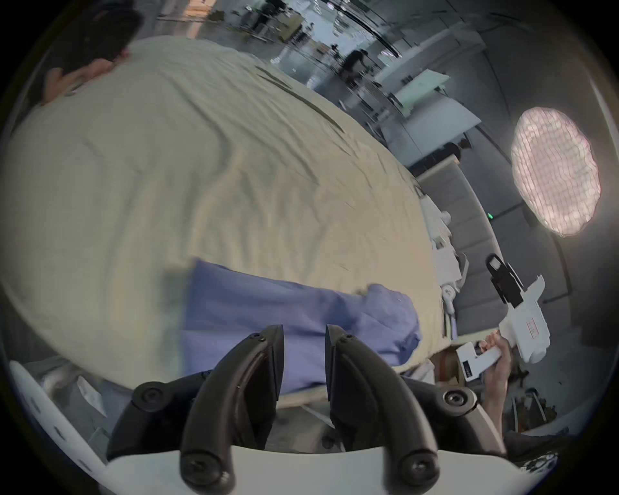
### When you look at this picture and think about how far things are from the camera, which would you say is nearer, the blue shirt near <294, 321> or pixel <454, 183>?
The blue shirt near <294, 321> is nearer the lens.

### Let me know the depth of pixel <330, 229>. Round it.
Around 35 centimeters.

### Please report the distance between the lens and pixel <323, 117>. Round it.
Roughly 59 centimeters.

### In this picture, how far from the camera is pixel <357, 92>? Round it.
It's 245 centimeters away.

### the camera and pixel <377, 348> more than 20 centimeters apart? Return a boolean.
true

